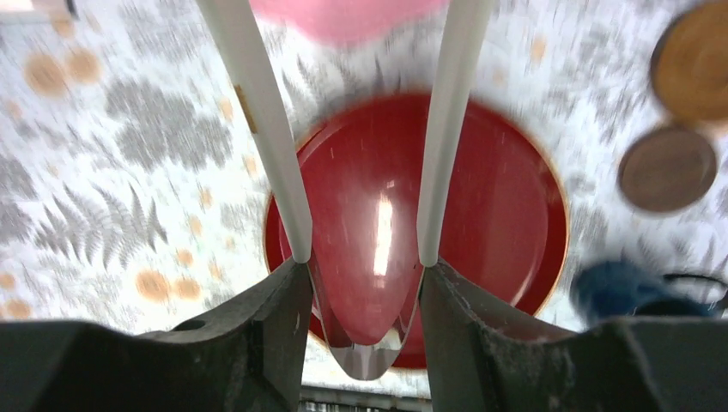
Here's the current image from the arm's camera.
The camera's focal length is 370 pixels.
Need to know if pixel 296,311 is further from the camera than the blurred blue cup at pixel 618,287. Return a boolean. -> False
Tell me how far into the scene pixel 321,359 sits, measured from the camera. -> 44.7 cm.
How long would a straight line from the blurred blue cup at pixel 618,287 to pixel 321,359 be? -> 32.8 cm.
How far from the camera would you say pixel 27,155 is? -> 38.4 cm.
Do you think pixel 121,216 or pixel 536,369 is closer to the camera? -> Pixel 536,369.
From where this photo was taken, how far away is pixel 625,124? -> 35.3 cm.
